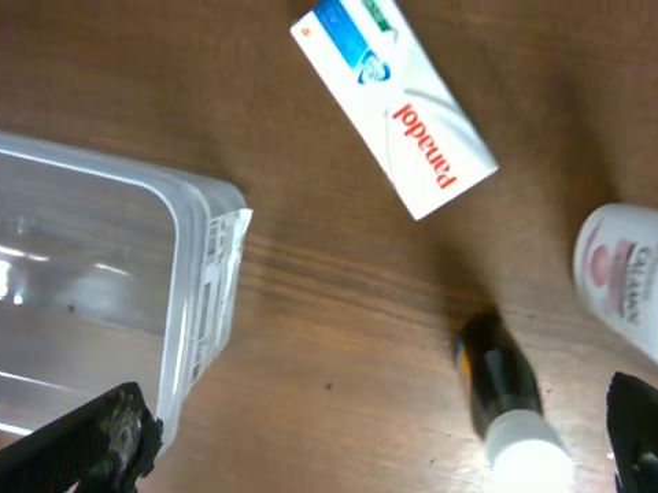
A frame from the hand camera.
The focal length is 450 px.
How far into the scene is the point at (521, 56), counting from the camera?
From where the picture was taken, the point at (521, 56) is about 238 mm away.
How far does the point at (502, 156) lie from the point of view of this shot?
The depth of the point at (502, 156) is 250 mm.
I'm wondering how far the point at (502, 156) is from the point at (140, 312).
Measured point to point, the point at (140, 312) and the point at (502, 156) are 253 mm apart.
